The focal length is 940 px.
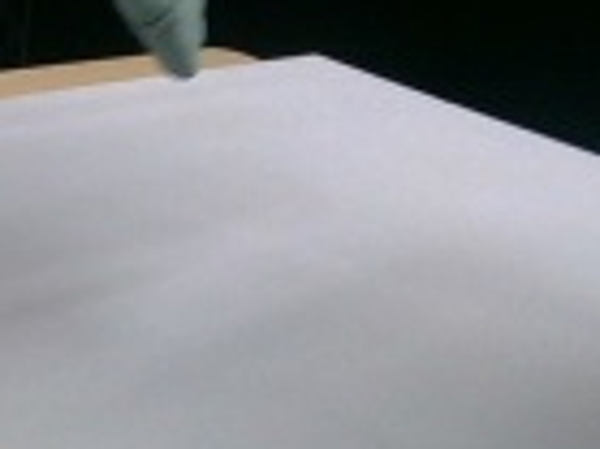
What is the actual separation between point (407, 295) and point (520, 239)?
13.1cm

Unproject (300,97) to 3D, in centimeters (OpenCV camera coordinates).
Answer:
(-0.2, -10.0, 75.1)

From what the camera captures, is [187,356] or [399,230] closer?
[187,356]

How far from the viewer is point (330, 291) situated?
44.8 centimetres

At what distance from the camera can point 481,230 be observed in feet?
1.862

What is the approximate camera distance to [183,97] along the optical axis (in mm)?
683

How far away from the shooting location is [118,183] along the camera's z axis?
1.659 feet

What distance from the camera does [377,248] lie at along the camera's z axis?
0.509 meters

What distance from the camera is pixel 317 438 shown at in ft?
1.107

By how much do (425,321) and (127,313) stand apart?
140 mm

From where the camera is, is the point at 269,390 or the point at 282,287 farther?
the point at 282,287

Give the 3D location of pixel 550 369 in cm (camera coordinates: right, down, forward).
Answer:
(10.2, 6.1, 43.3)

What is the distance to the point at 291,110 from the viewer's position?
27.99 inches

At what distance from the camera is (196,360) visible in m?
0.362

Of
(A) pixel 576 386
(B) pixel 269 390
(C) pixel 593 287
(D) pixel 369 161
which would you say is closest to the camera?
(B) pixel 269 390

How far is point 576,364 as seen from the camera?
44.3 cm

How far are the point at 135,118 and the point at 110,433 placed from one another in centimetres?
33.7

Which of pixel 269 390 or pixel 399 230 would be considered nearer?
pixel 269 390

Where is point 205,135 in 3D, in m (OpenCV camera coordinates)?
(-0.062, -0.058, 0.611)

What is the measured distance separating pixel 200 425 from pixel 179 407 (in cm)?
1.2

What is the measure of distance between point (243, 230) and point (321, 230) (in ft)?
0.151

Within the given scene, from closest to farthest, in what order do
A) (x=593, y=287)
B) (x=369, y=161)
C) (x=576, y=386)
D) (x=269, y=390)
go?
(x=269, y=390), (x=576, y=386), (x=593, y=287), (x=369, y=161)

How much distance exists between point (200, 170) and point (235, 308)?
0.162 m
